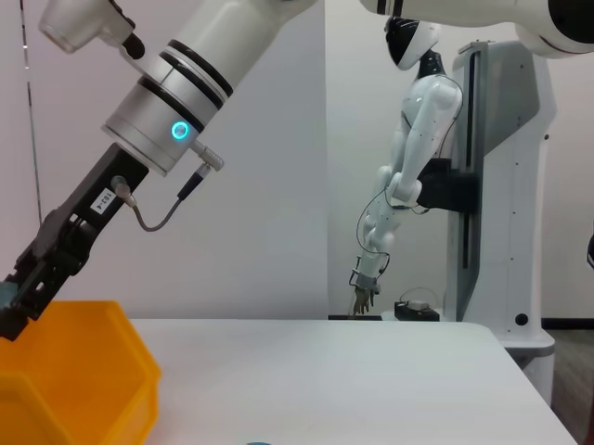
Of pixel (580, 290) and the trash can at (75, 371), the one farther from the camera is pixel (580, 290).
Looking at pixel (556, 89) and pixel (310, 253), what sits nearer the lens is pixel (310, 253).
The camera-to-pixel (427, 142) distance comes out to 1.826 metres.
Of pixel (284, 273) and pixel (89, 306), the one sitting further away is pixel (284, 273).
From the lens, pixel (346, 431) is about 0.484 metres away.
